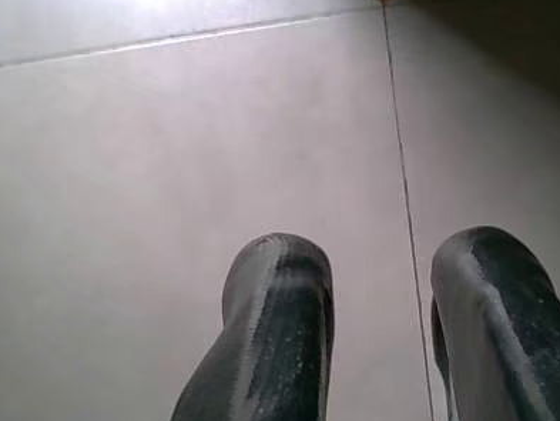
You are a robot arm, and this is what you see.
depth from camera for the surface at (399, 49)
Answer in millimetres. Maybe 597 millimetres.
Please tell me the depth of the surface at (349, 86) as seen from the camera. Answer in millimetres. 609 millimetres from the camera.
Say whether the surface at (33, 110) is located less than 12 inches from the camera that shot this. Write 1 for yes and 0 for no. 0
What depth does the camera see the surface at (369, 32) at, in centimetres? Roughly 60.3 centimetres.
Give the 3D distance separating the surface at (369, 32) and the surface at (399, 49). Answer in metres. It comes to 0.036 metres.
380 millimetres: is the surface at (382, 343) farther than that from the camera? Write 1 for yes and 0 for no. 1
